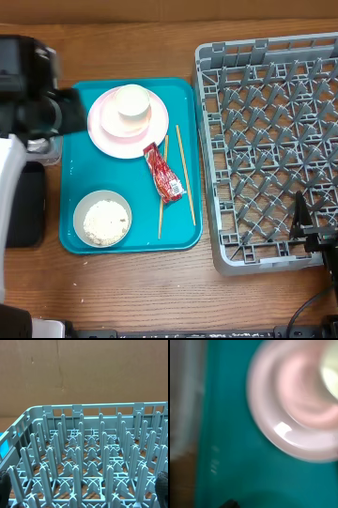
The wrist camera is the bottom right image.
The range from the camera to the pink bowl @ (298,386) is 310 millimetres.
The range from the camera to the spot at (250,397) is 297 millimetres.
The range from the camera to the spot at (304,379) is 306 millimetres.
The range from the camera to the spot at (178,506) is 306 millimetres.
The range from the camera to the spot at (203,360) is 306 millimetres.
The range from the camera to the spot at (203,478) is 298 millimetres.
